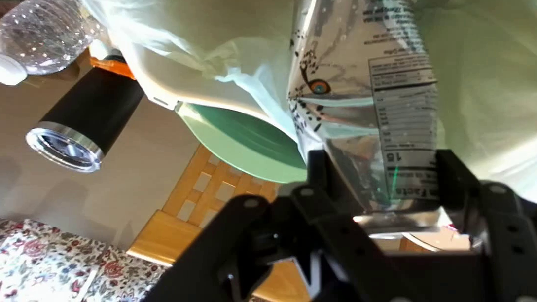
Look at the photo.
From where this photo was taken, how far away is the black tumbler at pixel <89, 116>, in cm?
47.5 cm.

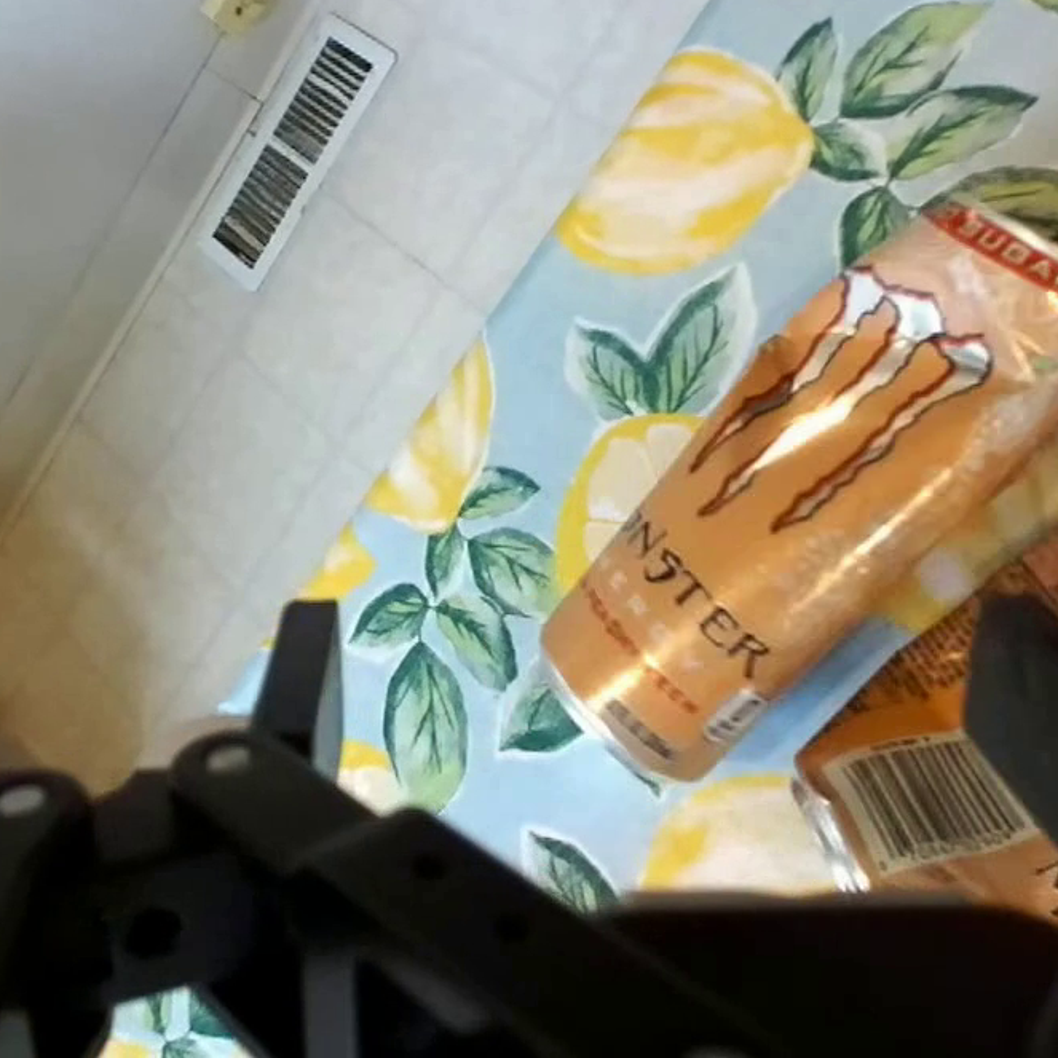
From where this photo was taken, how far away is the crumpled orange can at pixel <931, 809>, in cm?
24.8 cm.

